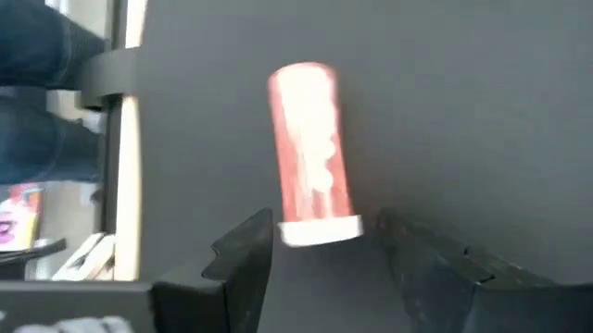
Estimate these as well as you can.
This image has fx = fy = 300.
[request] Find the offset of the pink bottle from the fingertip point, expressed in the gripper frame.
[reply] left 0.007 m / up 0.024 m / forward 0.009 m
